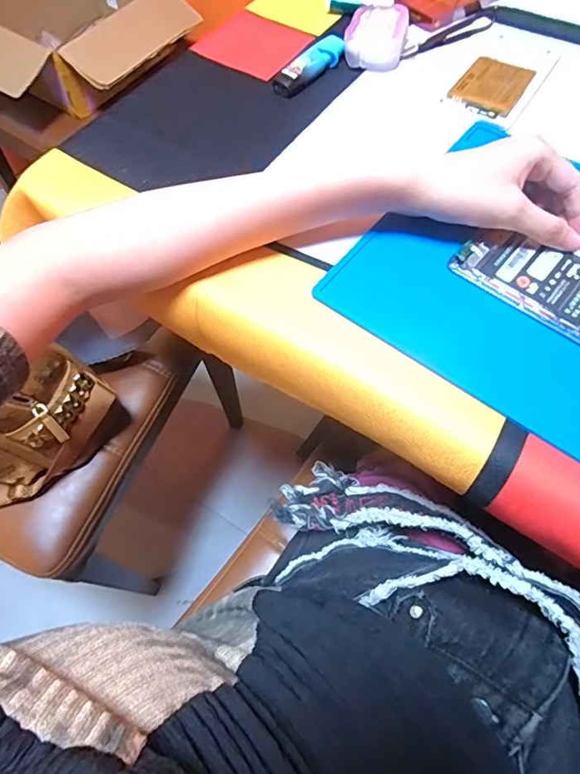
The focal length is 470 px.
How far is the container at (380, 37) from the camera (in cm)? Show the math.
Edges: (378, 5), (378, 71)
Physical size across the view ≈ 6.1 cm
Size in the image = 71 - 5 = 66 px
Distance = focal length * physical size / size in the image = 470 * 6.1 / 66 = 43.4 cm
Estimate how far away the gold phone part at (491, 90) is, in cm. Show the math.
Edges: (447, 96), (535, 73)
Physical size across the view ≈ 8.0 cm
Size in the image = sqrt((535 - 447)^2 + (96 - 73)^2) = 91 px
Distance = focal length * physical size / size in the image = 470 * 8.0 / 91 = 41.3 cm
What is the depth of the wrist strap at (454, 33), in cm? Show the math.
Edges: (405, 43), (496, 10)
Physical size across the view ≈ 9.3 cm
Size in the image = sqrt((496 - 405)^2 + (43 - 10)^2) = 97 px
Distance = focal length * physical size / size in the image = 470 * 9.3 / 97 = 45.1 cm
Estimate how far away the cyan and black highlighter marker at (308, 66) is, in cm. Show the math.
Edges: (273, 89), (343, 41)
Physical size across the view ≈ 7.7 cm
Size in the image = sqrt((343 - 273)^2 + (89 - 41)^2) = 85 px
Distance = focal length * physical size / size in the image = 470 * 7.7 / 85 = 42.6 cm
